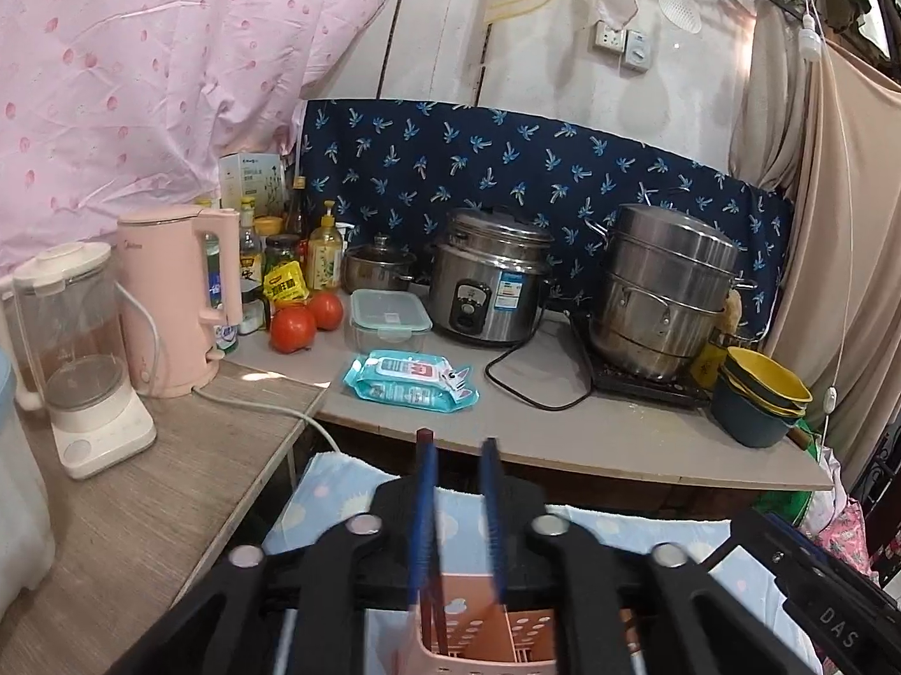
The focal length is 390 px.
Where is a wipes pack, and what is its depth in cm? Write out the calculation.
Pixel: (398, 377)
Opposite edges: (349, 369), (476, 390)
Size in pixels = √((476 - 349)² + (390 - 369)²) = 129 px
True size ≈ 19.9 cm
Depth = focal length × true size / size in pixels = 390 × 19.9 / 129 = 60.2 cm
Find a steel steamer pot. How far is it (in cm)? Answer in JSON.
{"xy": [667, 283], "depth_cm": 63.2}
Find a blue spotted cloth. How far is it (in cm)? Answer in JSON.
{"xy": [398, 165], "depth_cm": 95.1}
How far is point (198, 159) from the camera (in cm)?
60.8
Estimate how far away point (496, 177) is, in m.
0.930
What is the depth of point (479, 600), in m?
0.227
